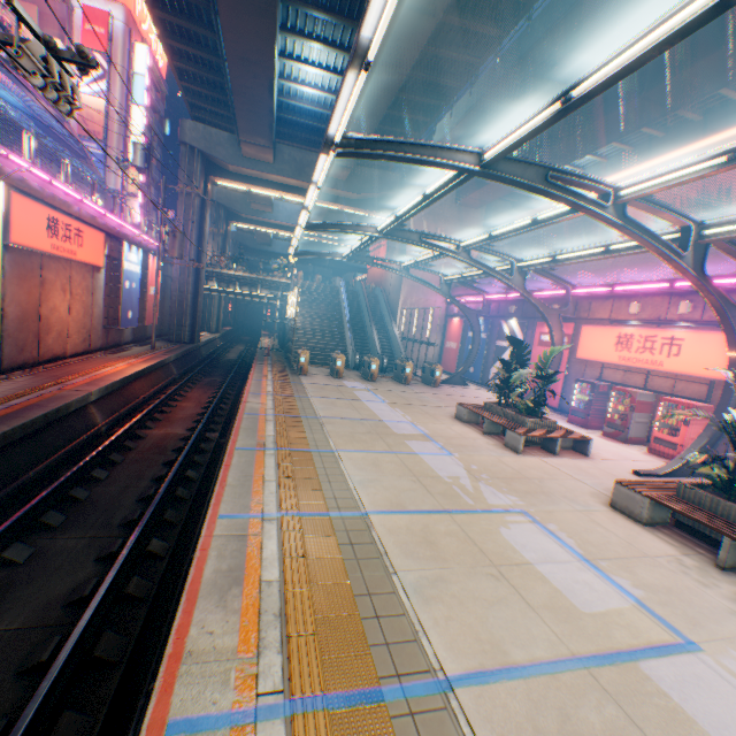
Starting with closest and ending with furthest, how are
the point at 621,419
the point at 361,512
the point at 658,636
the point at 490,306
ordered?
the point at 658,636
the point at 361,512
the point at 621,419
the point at 490,306

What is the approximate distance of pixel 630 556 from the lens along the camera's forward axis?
6.05 meters

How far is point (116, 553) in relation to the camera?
20.3ft

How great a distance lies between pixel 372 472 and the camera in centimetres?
808

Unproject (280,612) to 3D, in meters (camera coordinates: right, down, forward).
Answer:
(-0.96, 2.65, 4.00)

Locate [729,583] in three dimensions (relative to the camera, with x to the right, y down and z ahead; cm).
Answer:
(554, 330, 564)

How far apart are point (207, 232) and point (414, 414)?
23353 mm

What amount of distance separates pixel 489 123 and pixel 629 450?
18.7 m

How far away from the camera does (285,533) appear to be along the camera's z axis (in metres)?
5.44

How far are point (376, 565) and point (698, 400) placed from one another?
13619 mm

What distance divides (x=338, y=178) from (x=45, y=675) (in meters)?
30.0

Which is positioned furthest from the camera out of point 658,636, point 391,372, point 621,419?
point 391,372

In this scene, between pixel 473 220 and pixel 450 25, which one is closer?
pixel 450 25

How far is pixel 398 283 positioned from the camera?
3111 cm

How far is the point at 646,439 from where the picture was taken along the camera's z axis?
1425 centimetres

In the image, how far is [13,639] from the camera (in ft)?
15.0

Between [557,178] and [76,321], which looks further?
[76,321]

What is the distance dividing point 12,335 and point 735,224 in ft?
67.6

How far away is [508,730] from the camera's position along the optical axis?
3.06 m

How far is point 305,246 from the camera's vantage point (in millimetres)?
57281

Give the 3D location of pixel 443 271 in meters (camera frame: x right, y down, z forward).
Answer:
(6.35, -8.10, 31.03)

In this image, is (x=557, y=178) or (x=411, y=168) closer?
(x=557, y=178)

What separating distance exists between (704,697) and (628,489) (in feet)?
14.8
